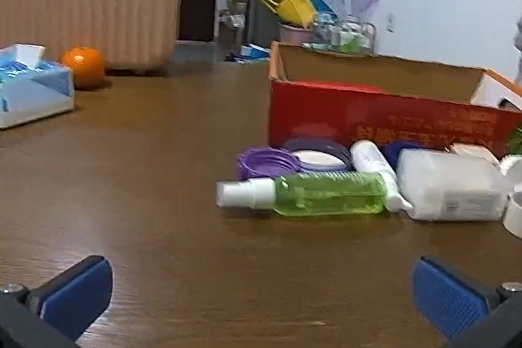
The side of the image the white plastic container at (449, 186) must move toward to reach the green spray bottle is the left.
Left/right direction to push the tissue pack to the green spray bottle: right.
direction to move the green spray bottle to reach the red cardboard box at (405, 116), left or right: right
the on-screen vertical direction for getting the white plastic container at (449, 186) to the tissue pack is up
The vertical direction in the picture that takes the red cardboard box at (405, 116) to the green spray bottle is down.
